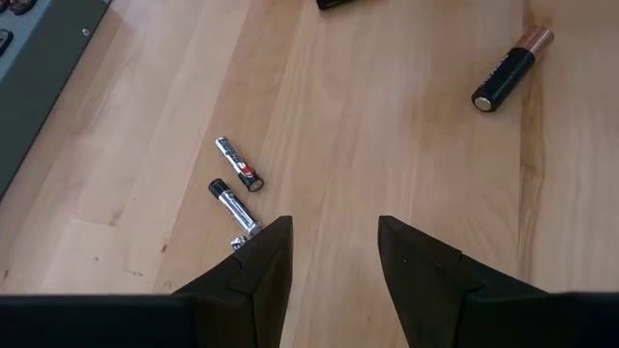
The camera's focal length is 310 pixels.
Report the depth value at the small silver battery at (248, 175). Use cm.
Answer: 18.2 centimetres.
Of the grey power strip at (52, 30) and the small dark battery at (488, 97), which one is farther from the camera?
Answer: The grey power strip.
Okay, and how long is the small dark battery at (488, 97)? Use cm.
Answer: 5.2 centimetres.
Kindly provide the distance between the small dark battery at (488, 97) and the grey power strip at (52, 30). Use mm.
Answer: 344 millimetres.
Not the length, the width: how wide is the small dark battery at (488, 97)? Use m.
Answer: 0.013 metres.
